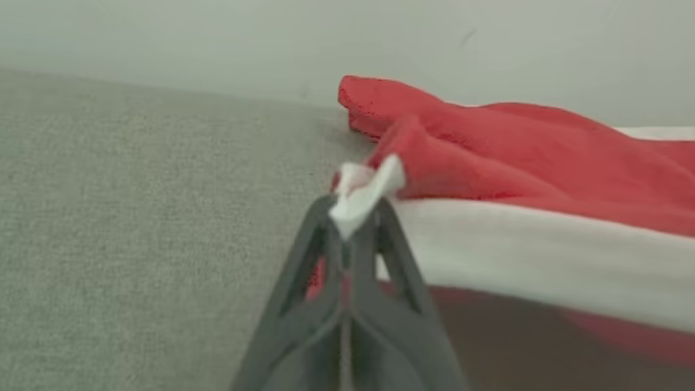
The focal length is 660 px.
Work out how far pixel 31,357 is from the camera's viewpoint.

Somewhere near 18.5 centimeters.

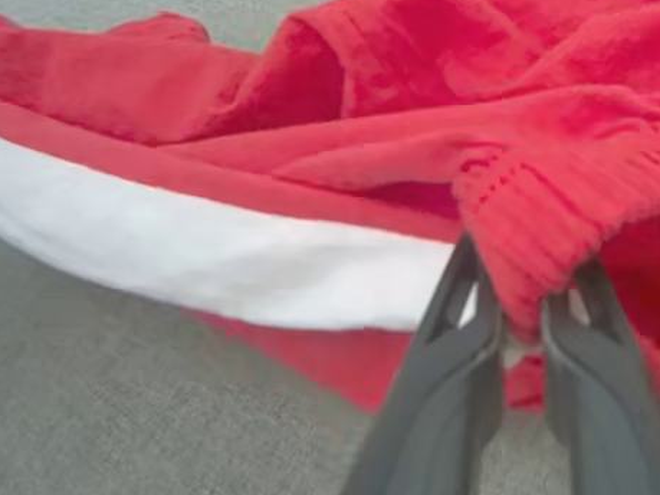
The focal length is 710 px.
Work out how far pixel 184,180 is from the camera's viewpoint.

Somewhere near 19.3 centimeters.

